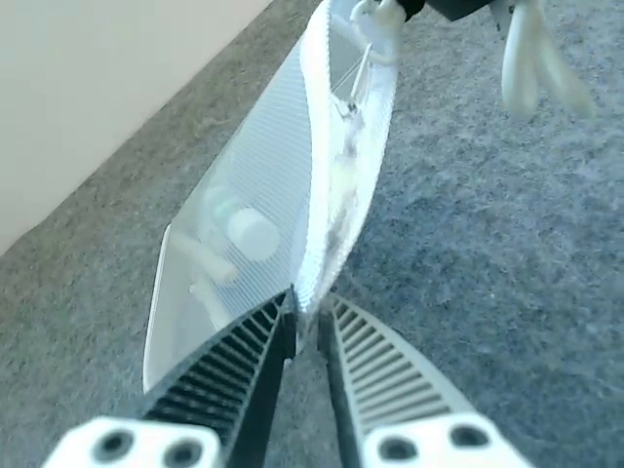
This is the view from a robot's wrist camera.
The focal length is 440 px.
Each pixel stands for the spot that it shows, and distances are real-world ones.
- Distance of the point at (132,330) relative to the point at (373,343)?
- 9.4 inches.
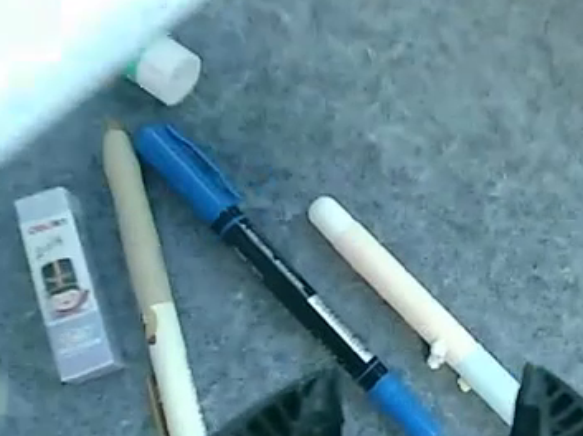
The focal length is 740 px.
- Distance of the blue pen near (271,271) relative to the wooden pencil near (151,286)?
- 1.5 inches.
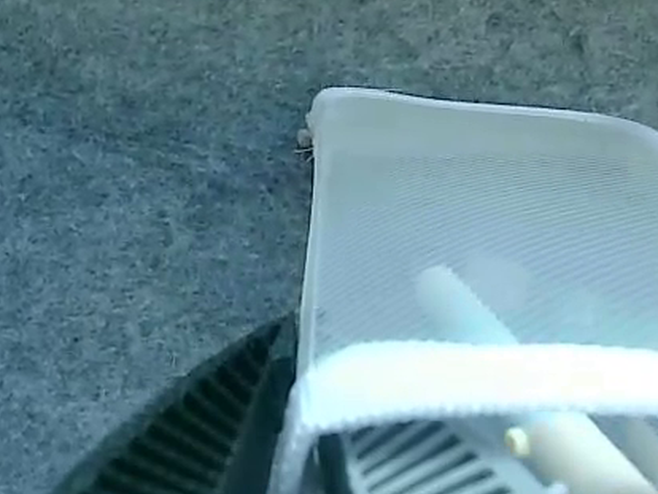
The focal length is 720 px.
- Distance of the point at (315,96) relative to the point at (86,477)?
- 8.5 inches.
